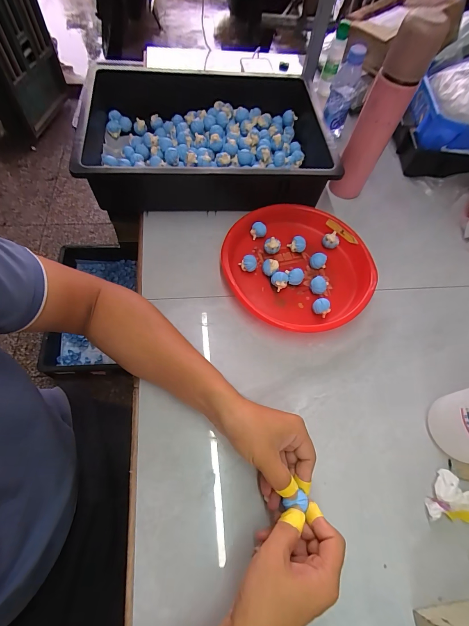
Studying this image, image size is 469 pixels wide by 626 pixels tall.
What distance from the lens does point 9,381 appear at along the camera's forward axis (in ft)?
0.953

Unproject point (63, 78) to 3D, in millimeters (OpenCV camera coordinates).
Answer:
(-1052, -1415, 1863)

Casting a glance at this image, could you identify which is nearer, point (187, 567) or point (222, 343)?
point (187, 567)

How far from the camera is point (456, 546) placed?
0.336 metres

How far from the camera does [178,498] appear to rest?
0.329 m

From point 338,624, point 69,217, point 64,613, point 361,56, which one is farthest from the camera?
point 69,217

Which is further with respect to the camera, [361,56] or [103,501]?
[361,56]

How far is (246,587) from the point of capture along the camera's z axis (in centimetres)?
23.7

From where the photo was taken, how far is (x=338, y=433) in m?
0.392

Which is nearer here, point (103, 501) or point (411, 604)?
point (411, 604)

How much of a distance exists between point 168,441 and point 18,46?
2.078 metres

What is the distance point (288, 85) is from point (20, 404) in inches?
29.63

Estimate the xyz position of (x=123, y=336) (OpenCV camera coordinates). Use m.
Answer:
(-0.142, 0.032, 0.358)

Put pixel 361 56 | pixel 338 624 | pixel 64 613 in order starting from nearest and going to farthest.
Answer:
pixel 338 624 < pixel 64 613 < pixel 361 56

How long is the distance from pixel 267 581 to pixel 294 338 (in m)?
0.304

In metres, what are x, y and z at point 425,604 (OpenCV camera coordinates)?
(0.215, 0.330, 0.303)

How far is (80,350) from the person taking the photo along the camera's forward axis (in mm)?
1121

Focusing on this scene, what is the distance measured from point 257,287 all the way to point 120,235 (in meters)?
0.960

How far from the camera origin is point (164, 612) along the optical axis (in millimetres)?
273

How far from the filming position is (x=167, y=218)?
0.562 m

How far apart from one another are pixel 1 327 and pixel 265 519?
364 mm

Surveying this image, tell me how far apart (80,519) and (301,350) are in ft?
1.457

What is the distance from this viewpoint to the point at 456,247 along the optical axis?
0.596 metres
